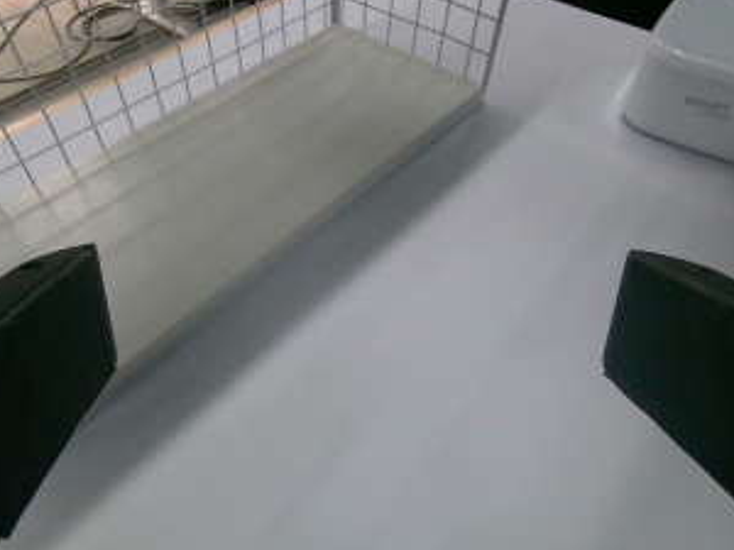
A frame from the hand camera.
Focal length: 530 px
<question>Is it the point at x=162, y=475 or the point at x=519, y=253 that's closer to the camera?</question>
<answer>point at x=162, y=475</answer>
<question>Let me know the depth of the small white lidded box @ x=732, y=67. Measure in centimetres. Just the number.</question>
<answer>34.3</answer>
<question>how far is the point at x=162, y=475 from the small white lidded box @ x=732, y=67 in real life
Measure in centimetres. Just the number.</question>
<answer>39.8</answer>
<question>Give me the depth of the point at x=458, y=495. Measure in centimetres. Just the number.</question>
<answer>23.3</answer>
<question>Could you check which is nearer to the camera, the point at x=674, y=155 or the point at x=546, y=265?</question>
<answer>point at x=546, y=265</answer>
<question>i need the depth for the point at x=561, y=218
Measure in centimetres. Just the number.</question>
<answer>34.6</answer>
